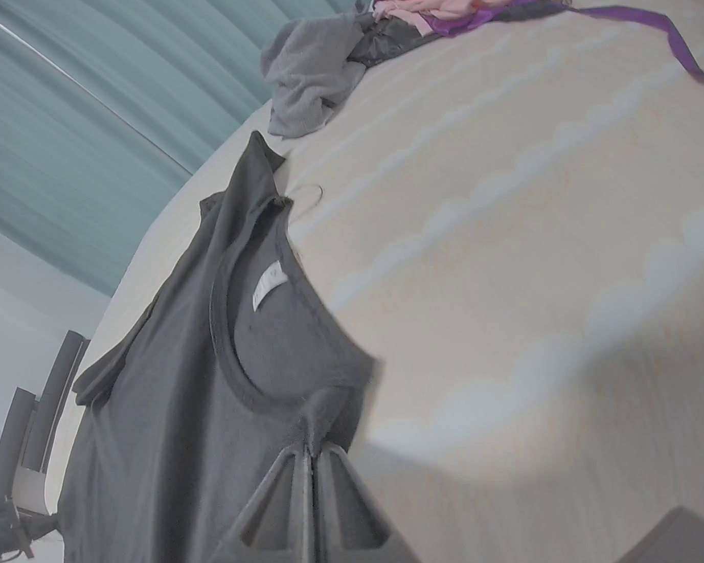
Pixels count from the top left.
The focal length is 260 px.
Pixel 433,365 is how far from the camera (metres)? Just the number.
0.090
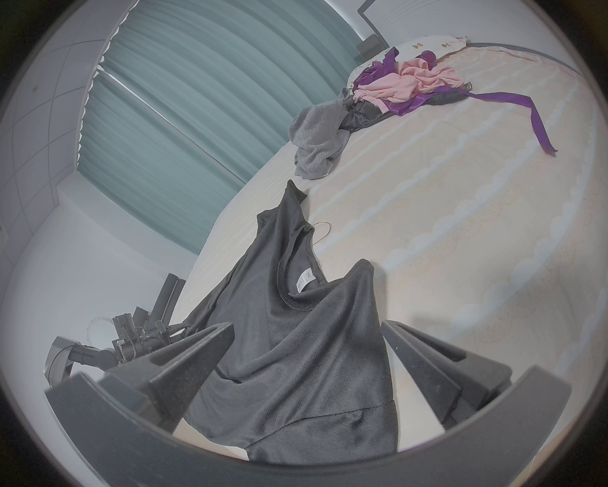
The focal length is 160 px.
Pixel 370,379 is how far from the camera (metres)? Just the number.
0.099
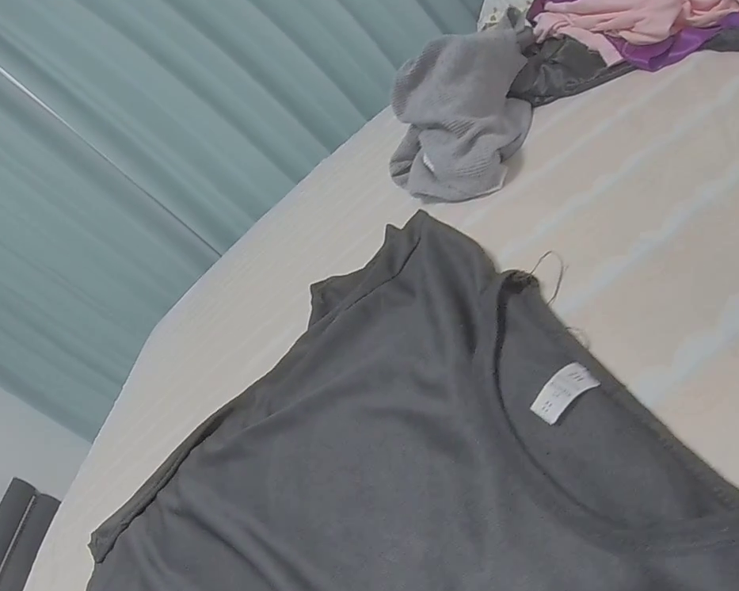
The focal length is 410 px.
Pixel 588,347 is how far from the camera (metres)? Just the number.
0.200
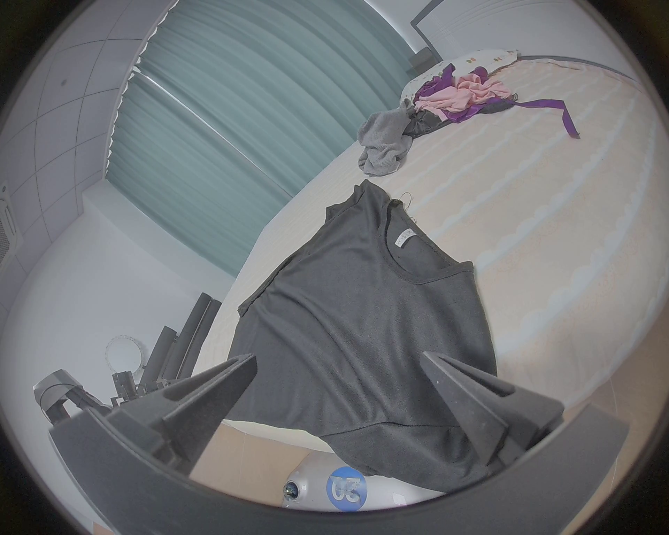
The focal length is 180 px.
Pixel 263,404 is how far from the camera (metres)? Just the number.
0.241
